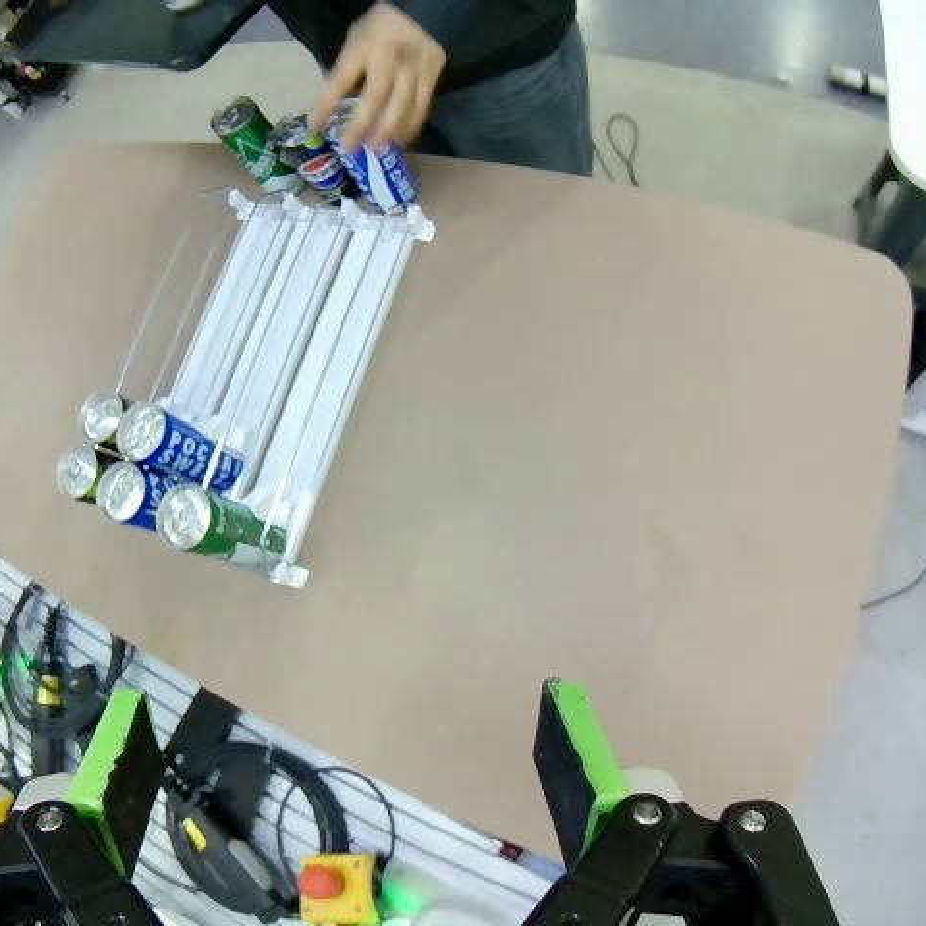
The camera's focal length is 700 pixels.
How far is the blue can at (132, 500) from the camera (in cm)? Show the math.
Physical span ≈ 4.8 cm
Edges: (124, 524), (143, 469)
Apparent span = sqrt((143 - 124)^2 + (524 - 469)^2) = 58 px
Distance = focal length * physical span / apparent span = 700 * 4.8 / 58 = 57.9 cm
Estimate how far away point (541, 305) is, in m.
0.613
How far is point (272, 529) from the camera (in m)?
0.624
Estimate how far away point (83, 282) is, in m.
0.855
